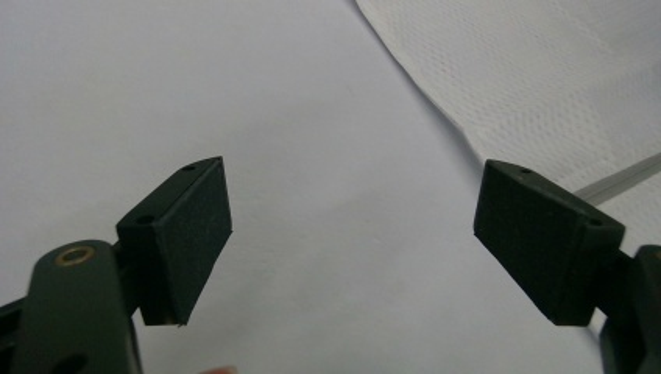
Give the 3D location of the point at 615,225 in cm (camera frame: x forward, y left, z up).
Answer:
(7.2, -6.1, -0.8)

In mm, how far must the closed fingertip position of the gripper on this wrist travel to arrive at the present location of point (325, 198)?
67

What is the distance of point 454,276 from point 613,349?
0.10 metres

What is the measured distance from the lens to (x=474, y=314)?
160 millimetres

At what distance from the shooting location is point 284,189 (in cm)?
17.2

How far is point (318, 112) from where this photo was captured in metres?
0.20

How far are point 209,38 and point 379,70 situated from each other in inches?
4.34

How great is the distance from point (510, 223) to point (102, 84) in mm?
204

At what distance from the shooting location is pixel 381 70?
22.5 cm

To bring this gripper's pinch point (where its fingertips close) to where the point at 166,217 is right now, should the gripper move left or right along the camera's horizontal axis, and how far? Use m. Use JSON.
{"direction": "left", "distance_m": 0.040}

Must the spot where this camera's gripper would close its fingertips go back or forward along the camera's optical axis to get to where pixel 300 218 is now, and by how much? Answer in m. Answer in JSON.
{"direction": "forward", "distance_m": 0.059}

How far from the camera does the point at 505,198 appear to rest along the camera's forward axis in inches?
3.63

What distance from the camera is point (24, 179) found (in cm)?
15.0

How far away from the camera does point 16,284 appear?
131 mm

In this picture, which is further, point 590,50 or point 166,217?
point 590,50

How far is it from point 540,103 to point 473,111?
5.5cm

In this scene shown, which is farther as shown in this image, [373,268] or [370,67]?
[370,67]

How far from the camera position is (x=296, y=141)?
0.612 ft

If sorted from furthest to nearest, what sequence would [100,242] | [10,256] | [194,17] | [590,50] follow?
[590,50]
[194,17]
[10,256]
[100,242]

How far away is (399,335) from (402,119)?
12.4 centimetres

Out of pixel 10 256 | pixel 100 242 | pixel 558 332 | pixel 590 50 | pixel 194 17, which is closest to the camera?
pixel 100 242

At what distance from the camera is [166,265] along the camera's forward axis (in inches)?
2.83

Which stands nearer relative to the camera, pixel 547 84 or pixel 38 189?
pixel 38 189

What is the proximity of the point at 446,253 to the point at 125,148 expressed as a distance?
0.553ft

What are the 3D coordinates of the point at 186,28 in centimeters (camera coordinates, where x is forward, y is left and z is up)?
(21.1, 9.1, 10.0)

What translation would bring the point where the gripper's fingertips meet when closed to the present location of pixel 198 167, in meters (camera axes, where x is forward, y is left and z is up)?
(-0.013, 0.042, 0.001)

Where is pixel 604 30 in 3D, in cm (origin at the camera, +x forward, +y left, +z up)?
(29.7, -24.2, 13.9)
